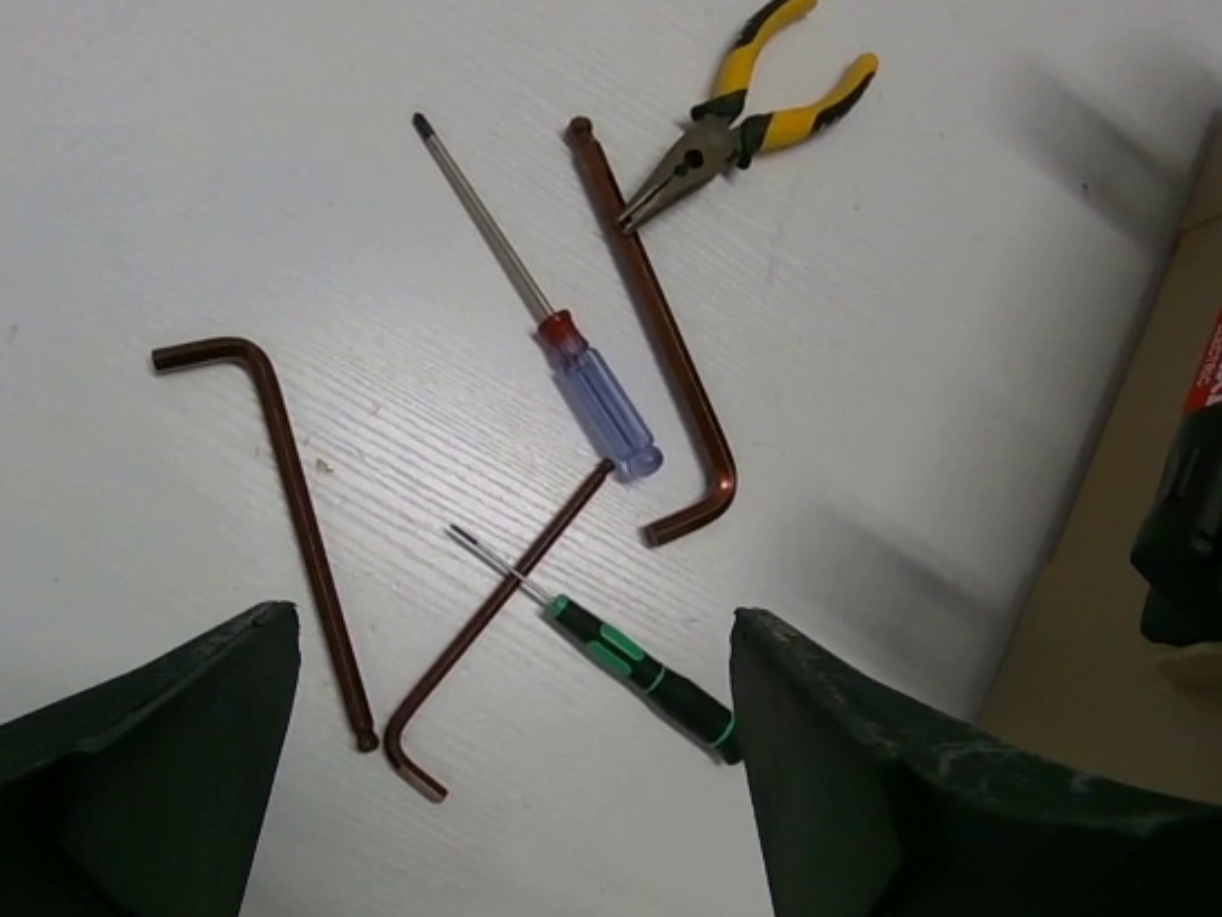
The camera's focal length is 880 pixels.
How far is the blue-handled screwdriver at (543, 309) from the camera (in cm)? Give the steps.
True size ≈ 17.0 cm
Edges: (421, 114), (645, 473)
Size in the image = sqrt((645 - 421)^2 + (473 - 114)^2) = 423 px
Distance from the camera = focal length * true size / size in the image = 880 * 17.0 / 423 = 35.4 cm
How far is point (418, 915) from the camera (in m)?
0.318
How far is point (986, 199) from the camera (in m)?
0.426
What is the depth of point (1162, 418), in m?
0.385
